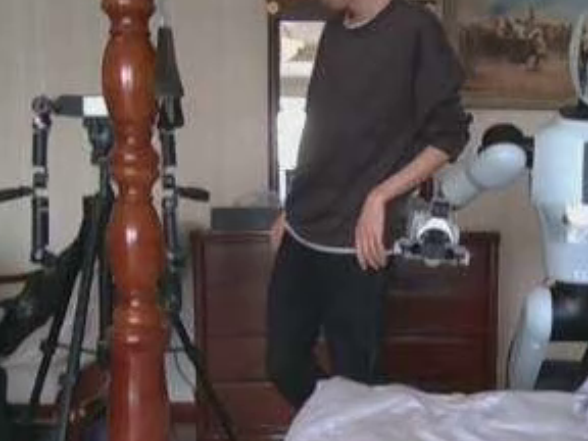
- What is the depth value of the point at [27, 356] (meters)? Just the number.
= 3.04
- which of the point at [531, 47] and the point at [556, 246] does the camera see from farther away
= point at [531, 47]
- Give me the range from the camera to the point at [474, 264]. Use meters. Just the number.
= 3.01
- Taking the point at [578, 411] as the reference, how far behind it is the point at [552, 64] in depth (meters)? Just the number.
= 2.01
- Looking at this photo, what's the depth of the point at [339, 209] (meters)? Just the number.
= 2.06
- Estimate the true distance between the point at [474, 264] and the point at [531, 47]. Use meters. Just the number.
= 1.04
